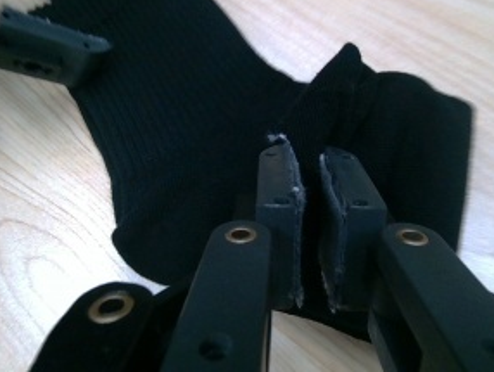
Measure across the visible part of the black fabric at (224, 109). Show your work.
Actual size ≈ 14.1 cm
Edge pixels: (90, 128), (426, 83)
Apparent size = sqrt((426 - 90)^2 + (128 - 83)^2) = 339 px
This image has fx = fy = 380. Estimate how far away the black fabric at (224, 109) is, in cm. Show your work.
Depth = focal length * actual size / apparent size = 380 * 14.1 / 339 = 15.8 cm
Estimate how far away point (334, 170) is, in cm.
9.3
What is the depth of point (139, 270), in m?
0.122
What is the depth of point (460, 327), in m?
0.051
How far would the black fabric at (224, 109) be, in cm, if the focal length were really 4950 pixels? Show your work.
Depth = focal length * actual size / apparent size = 4950 * 14.1 / 339 = 205.9 cm
